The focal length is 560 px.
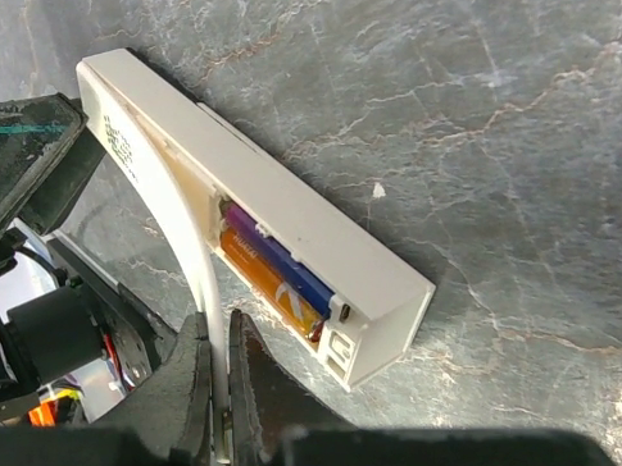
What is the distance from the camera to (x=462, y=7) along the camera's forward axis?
0.351 feet

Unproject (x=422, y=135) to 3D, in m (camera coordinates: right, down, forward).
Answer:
(0.023, -0.021, 0.124)

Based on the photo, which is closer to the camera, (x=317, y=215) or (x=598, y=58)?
(x=598, y=58)

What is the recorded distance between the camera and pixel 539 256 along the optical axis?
0.114 meters

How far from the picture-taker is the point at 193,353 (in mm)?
106

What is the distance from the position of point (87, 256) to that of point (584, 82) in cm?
37.8

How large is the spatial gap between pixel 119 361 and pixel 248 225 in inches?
11.30

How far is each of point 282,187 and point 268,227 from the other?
0.016 meters

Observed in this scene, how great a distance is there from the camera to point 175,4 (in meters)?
0.178

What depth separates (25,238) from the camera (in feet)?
0.816

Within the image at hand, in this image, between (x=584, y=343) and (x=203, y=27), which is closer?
(x=584, y=343)

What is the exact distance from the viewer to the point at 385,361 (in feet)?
0.480

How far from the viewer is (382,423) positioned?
0.177m

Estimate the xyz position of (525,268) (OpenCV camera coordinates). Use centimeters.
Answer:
(4.2, 0.7, 11.7)

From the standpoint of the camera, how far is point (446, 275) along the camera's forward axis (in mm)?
134

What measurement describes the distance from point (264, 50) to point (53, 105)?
3.06 inches

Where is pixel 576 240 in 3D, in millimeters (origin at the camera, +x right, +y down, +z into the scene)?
(47, 1, 107)

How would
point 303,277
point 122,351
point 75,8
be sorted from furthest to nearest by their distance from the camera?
point 122,351, point 75,8, point 303,277

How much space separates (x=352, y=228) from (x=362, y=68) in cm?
3.9

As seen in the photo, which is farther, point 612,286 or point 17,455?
point 612,286

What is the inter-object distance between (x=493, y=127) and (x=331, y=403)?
0.398ft

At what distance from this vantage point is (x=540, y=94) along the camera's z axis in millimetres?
102

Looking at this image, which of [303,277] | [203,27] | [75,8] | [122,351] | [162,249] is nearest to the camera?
[303,277]
